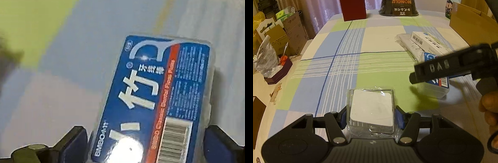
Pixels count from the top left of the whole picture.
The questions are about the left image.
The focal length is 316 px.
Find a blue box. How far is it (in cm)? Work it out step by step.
Position in the image: (153, 112)
Edges: (104, 103), (208, 121)
Size in the image = √((208 - 104)² + (121 - 103)²) = 106 px
Physical size ≈ 4.5 cm
Distance from the camera = focal length × physical size / size in the image = 316 × 4.5 / 106 = 13.4 cm
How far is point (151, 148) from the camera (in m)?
0.122
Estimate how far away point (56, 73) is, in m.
0.205
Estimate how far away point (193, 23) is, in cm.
21.6
